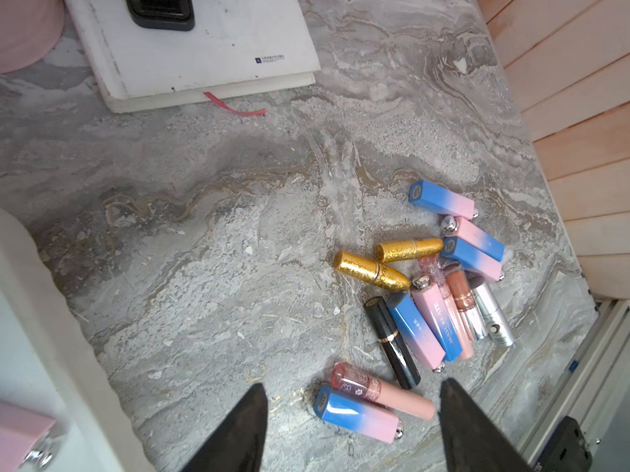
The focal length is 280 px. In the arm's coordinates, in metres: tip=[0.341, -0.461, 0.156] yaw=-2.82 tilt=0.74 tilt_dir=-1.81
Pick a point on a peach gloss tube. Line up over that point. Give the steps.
Peach gloss tube: pixel (351, 380)
Going straight down, the gripper lands at: (275, 326)
Gap right in the image ≈ 0.060 m
Gap up in the image ≈ -0.043 m
Image right, in the arm's axes = (cos(yaw), sin(yaw)) = (cos(-2.82), sin(-2.82)) = (-0.949, -0.316)
Image up, in the arm's axes = (-sin(yaw), cos(yaw)) = (0.316, -0.949)
Move = gap right × image right + gap up × image up = 0.060 × (-0.949, -0.316) + (-0.043) × (0.316, -0.949) = (-0.071, 0.022) m
Goal = tip + move = (0.341, -0.461) + (-0.071, 0.022) = (0.270, -0.439) m
Distance to move = √((-0.071)² + 0.022²) = 0.074 m
Lined up before moving (within 0.02 m)? 0.074 ≥ 0.02, so no
